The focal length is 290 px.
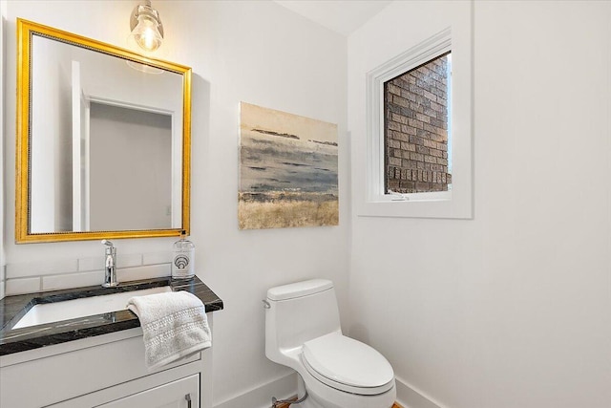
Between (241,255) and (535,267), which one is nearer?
(535,267)

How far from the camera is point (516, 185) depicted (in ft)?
4.00

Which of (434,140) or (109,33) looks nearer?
(109,33)

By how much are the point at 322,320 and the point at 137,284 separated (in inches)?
39.5

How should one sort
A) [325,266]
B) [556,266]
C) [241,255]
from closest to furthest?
[556,266] < [241,255] < [325,266]

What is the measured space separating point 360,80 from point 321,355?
172cm

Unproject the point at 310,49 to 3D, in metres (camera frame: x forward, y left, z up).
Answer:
(1.90, -0.03, 1.02)

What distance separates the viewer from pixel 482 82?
1.34 metres

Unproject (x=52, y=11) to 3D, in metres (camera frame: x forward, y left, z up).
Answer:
(1.16, 1.01, 0.77)

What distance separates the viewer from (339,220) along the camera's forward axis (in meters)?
2.01

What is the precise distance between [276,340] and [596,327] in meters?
1.33

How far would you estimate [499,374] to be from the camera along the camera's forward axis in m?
1.28

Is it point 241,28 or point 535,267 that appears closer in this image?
point 535,267

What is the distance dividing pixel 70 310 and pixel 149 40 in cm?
115

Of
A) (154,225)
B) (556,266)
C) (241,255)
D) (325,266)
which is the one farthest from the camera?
(325,266)

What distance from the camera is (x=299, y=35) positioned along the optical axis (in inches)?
72.9

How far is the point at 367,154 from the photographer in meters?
1.94

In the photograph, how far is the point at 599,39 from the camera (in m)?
1.01

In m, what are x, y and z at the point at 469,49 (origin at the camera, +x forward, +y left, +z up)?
(1.37, -0.78, 0.74)

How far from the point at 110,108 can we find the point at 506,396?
7.06ft

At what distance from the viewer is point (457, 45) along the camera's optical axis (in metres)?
1.42

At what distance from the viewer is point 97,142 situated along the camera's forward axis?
1.24 metres

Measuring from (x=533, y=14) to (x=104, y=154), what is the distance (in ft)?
6.19
